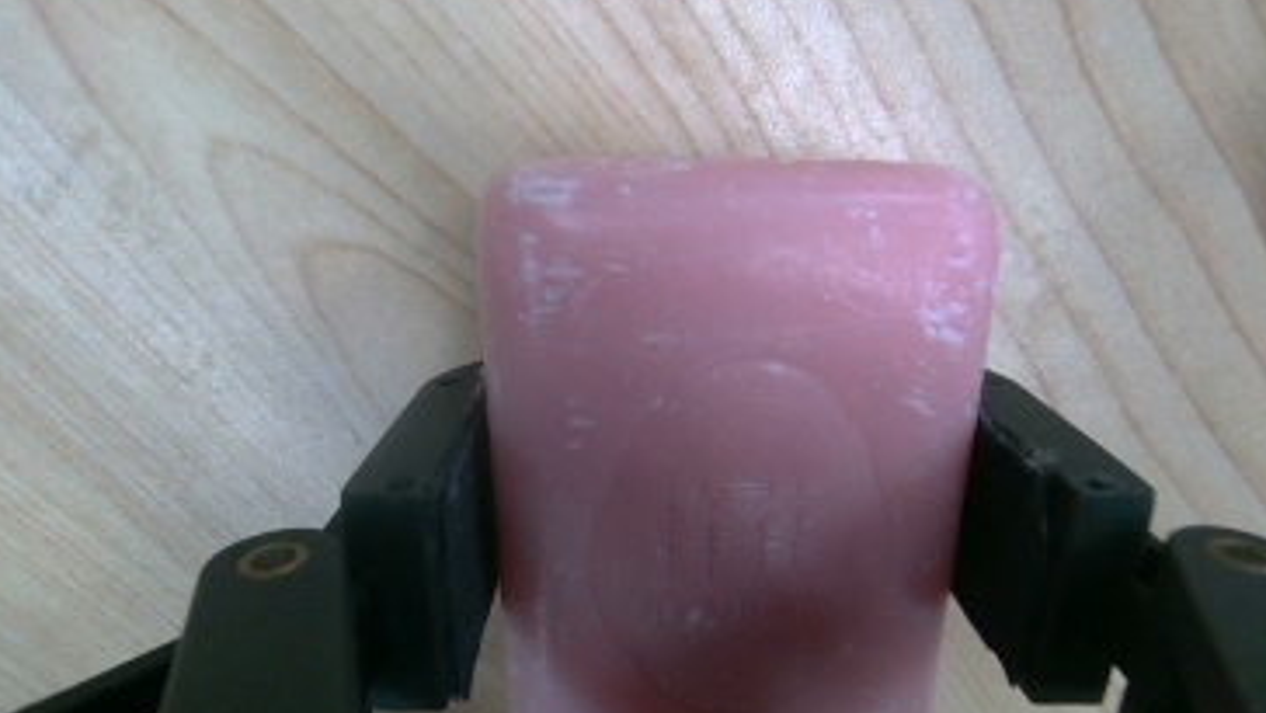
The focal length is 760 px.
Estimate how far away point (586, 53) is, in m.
0.088
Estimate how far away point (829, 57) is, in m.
0.091
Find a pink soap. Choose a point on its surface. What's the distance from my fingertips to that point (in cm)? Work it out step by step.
Where the fingertips would meet: at (729, 436), depth ≈ 11.2 cm
Pink soap: at (735, 481), depth ≈ 6.9 cm
Forward = object depth − fingertip depth = 6.9 − 11.2 = -4.3 cm
Right of the fingertips ≈ -0.3 cm
Down from the fingertips ≈ 0.2 cm
Straight-line distance = √(forward² + right² + down²) = √((-4.3)² + (-0.3)² + 0.2²) = 4.3 cm
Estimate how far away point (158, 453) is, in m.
0.099
